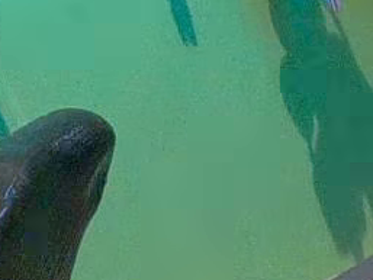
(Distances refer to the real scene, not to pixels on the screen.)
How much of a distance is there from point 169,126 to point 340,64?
0.372 feet

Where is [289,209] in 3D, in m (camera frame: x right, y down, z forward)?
(0.066, 0.044, 0.376)

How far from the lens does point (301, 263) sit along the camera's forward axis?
397 mm

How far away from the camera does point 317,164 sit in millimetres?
372

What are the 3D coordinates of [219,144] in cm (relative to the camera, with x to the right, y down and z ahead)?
(2.0, 0.2, 34.0)

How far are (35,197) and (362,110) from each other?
0.324 m

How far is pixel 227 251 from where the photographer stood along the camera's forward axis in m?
0.368

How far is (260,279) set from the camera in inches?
15.25

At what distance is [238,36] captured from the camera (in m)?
0.322

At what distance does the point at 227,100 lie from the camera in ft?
1.093

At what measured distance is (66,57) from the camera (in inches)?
11.49

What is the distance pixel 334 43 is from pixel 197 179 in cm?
11.4

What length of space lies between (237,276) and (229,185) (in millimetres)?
65

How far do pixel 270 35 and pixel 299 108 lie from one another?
0.051m

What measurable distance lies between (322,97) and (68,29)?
0.158 m

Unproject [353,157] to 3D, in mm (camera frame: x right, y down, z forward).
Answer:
(109, 11, 381)

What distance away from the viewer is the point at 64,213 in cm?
8.5

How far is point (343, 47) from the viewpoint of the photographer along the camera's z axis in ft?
1.145
